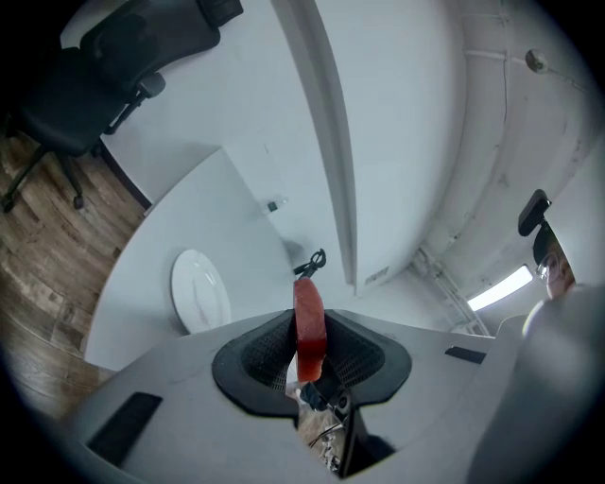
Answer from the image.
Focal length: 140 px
<question>Point to the plate, then give the depth in m.</question>
<answer>(198, 290), 0.21 metres</answer>
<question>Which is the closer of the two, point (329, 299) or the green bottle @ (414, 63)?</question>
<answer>The camera can't see the green bottle from here.</answer>
